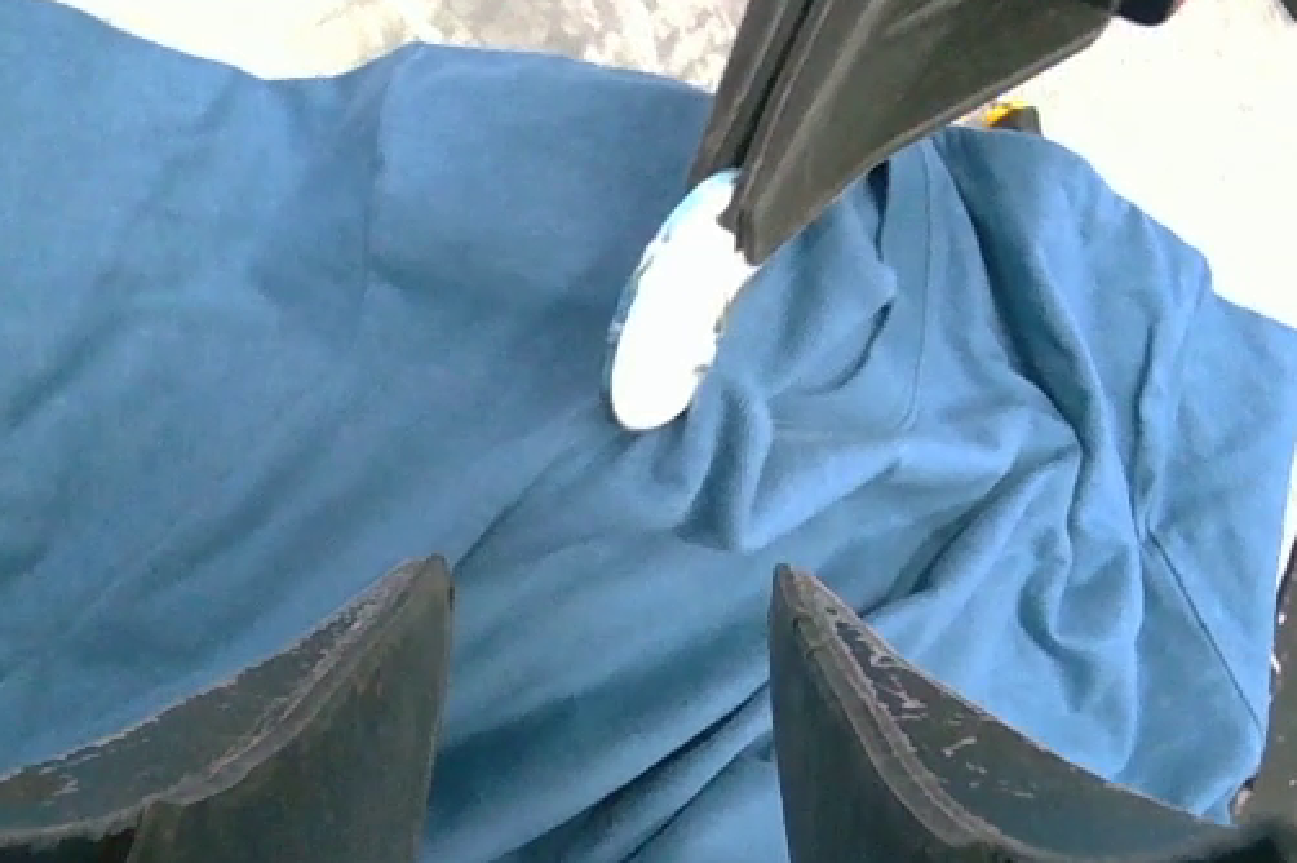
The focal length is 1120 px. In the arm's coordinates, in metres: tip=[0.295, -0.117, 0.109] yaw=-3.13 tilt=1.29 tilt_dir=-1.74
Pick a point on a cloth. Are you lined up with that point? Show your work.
Cloth: pixel (81, 334)
Going straight down, the gripper lands at: (376, 680)
Offset right in the image ~ -0.066 m
Offset up in the image ~ 0.059 m
Image right, in the arm's axes = (cos(yaw), sin(yaw)) = (cos(-3.13), sin(-3.13)) = (-1.000, -0.012)
Image up, in the arm's axes = (-sin(yaw), cos(yaw)) = (0.012, -1.000)
Move = offset right * image right + offset up * image up = -0.066 * (-1.000, -0.012) + 0.059 * (0.012, -1.000) = (0.067, -0.058) m
Goal = tip + move = (0.295, -0.117) + (0.067, -0.058) = (0.362, -0.175) m
Length of the move = sqrt(0.067**2 + (-0.058)**2) = 0.089 m
Lined up (within 0.02 m)? 0.089 >= 0.02, so no
